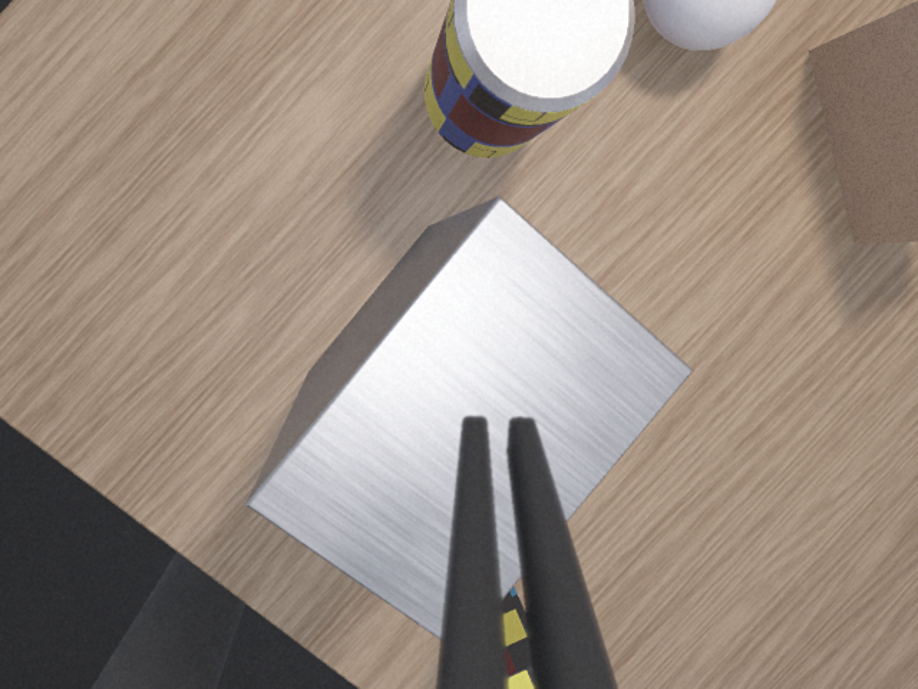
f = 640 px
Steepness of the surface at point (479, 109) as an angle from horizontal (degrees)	90
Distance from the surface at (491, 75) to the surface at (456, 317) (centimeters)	10.6
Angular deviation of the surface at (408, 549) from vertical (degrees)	90
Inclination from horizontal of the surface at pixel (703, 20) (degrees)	62
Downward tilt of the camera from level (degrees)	78
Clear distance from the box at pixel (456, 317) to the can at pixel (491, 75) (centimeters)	4.3
